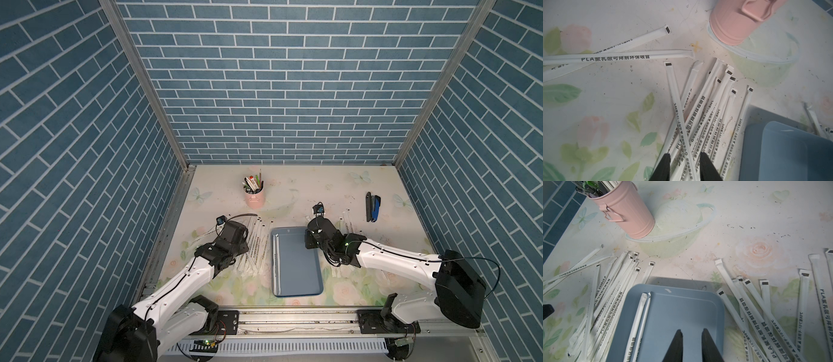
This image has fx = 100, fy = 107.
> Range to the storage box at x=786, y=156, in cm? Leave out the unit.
21.7
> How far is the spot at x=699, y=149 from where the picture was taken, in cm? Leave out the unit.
17.1
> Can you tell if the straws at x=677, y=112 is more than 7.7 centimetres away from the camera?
Yep
